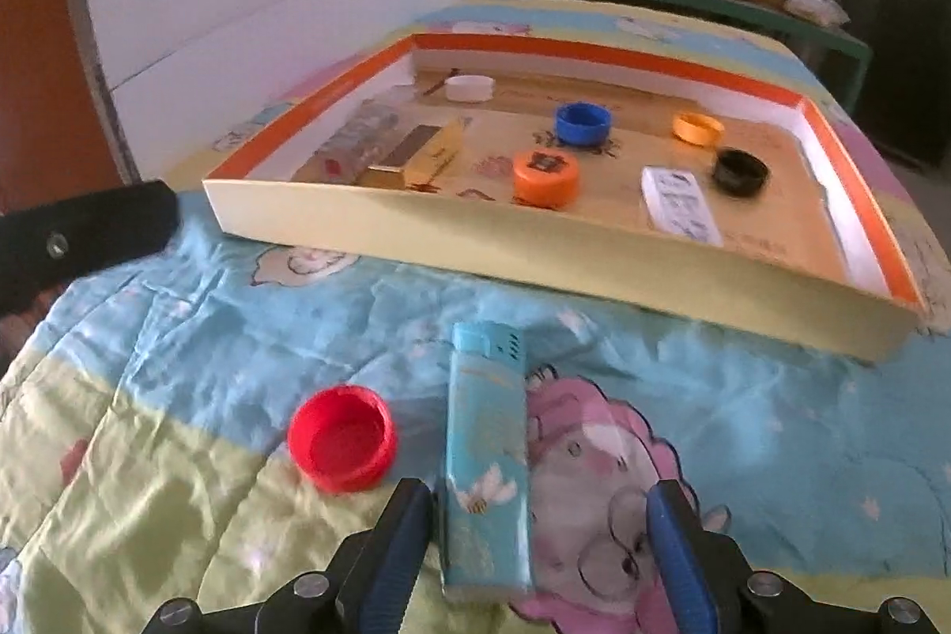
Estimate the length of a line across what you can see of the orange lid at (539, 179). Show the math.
True size ≈ 2.8 cm
Endpoints: (514, 179), (579, 179)
Apparent size = 579 - 514 = 65 px
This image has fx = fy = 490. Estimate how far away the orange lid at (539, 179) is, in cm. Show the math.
Depth = focal length * true size / apparent size = 490 * 2.8 / 65 = 21.1 cm
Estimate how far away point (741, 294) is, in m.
0.156
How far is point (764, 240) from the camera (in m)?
0.205
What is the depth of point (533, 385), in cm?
14.9
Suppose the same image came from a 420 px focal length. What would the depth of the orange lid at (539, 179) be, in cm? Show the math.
Depth = focal length * true size / apparent size = 420 * 2.8 / 65 = 18.1 cm
